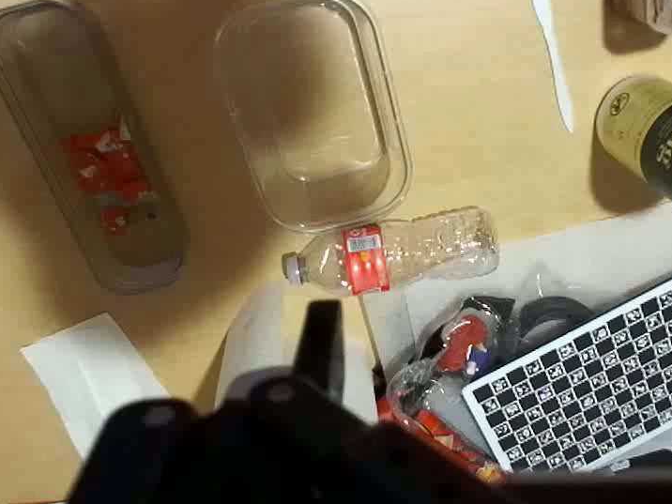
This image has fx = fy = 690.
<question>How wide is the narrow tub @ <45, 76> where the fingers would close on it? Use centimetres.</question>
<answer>Around 10.6 cm, I'd say.</answer>
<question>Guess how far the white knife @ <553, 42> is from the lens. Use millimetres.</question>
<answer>I'd estimate 625 mm.</answer>
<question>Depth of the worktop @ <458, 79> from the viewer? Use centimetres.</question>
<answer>About 62.8 cm.</answer>
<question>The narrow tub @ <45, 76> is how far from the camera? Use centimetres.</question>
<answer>It's 58.1 cm away.</answer>
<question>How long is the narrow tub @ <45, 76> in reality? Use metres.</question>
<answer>It's 0.270 m long.</answer>
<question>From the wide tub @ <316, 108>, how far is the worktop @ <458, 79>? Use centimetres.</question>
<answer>Straight line: 13.2 cm.</answer>
